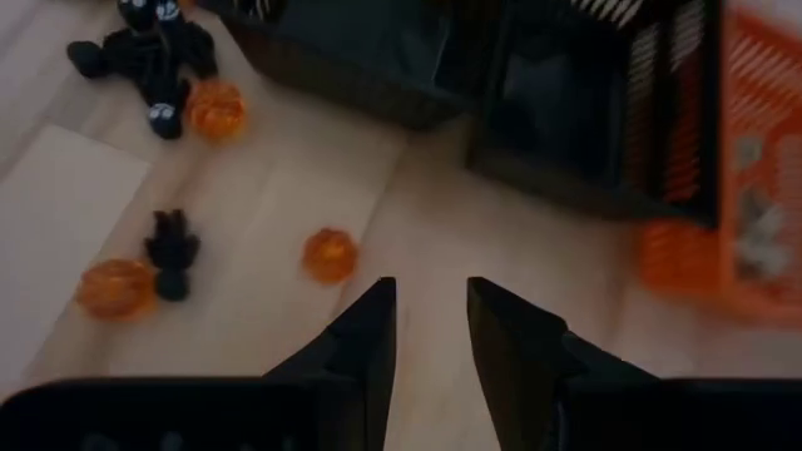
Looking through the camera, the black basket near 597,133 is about 0.233 metres away.
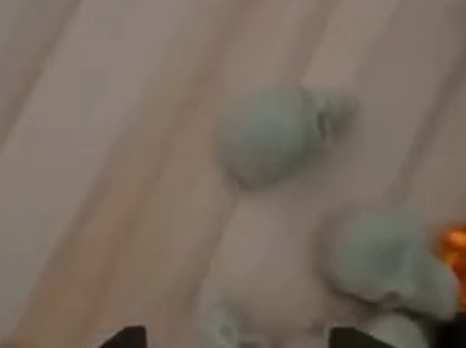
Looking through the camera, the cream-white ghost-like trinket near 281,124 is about 0.133 metres away.
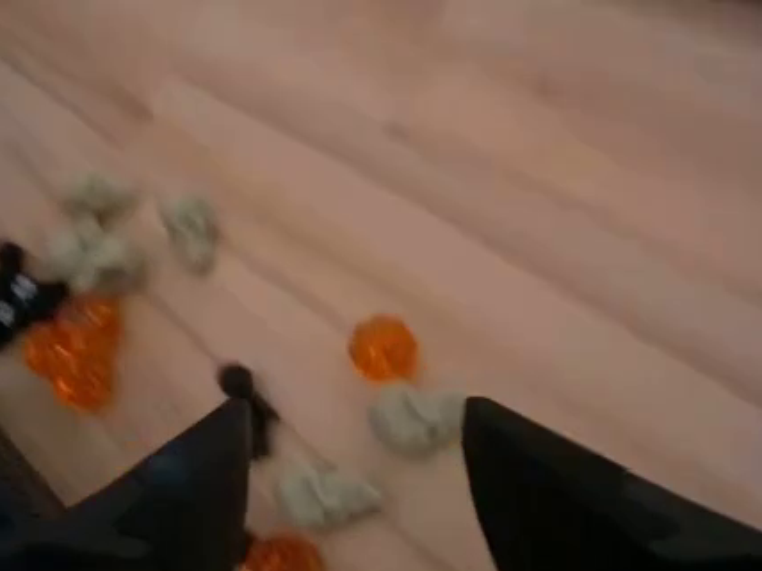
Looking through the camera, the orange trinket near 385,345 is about 0.199 metres away.
